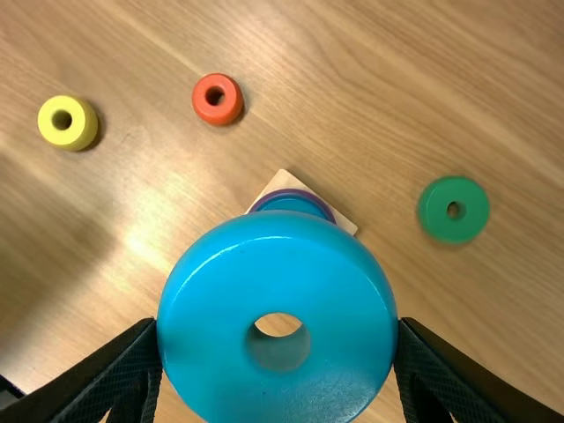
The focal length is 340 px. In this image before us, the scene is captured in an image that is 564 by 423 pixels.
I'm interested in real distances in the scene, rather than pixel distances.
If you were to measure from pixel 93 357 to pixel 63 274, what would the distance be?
0.299m

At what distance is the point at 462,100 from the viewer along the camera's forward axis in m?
0.303

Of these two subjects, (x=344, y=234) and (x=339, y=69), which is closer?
(x=344, y=234)

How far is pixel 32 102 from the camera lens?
0.316 metres

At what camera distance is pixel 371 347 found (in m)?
0.084

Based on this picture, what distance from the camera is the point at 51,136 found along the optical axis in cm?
29.6

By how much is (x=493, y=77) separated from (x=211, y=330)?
337mm

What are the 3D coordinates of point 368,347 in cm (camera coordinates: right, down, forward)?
(2.3, 3.3, 8.4)

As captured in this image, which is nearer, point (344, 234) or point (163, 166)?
point (344, 234)

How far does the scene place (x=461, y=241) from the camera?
28.8 cm

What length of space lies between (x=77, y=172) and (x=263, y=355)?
0.300 metres

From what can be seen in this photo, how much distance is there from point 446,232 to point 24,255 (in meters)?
0.384

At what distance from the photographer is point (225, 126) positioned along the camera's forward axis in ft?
1.020

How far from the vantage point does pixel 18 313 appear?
0.321 metres

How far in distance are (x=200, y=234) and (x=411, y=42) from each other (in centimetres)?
25.7

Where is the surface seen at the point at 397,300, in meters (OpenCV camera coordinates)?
(0.109, 0.079, 0.310)

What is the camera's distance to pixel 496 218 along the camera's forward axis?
305 millimetres

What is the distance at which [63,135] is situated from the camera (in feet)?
0.968

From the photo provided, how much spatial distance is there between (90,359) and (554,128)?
0.382 m

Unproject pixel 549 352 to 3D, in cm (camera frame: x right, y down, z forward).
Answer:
(24.7, 12.6, 30.7)

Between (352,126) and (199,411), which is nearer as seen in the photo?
(199,411)
